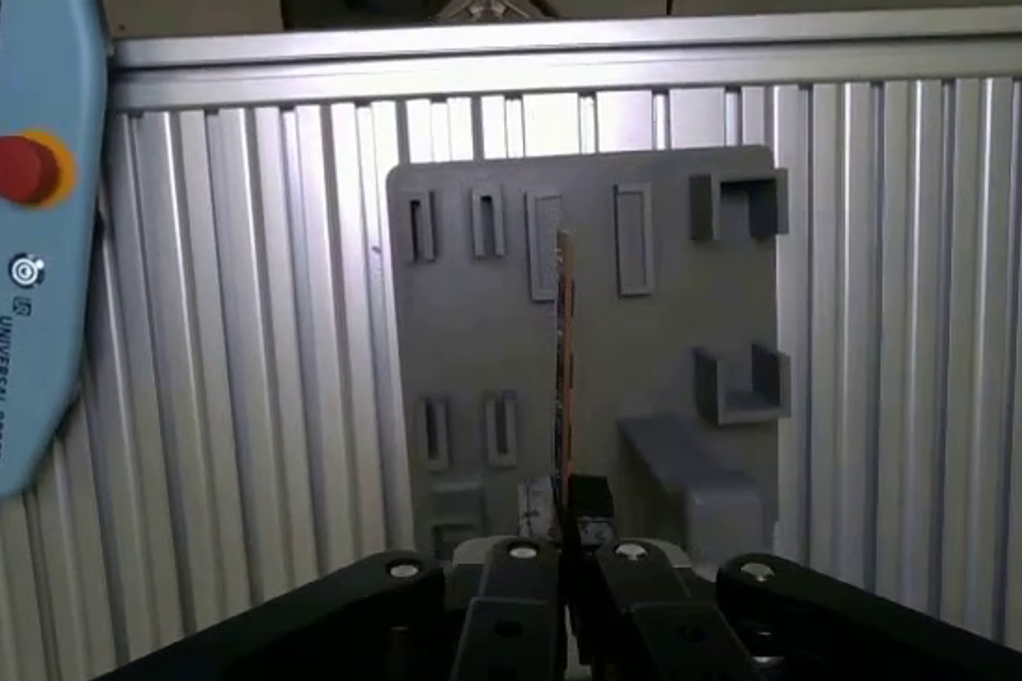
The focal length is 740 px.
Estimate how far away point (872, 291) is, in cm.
40.9
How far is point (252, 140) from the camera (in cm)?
38.9
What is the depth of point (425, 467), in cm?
38.2
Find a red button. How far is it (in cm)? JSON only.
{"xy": [15, 168], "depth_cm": 32.7}
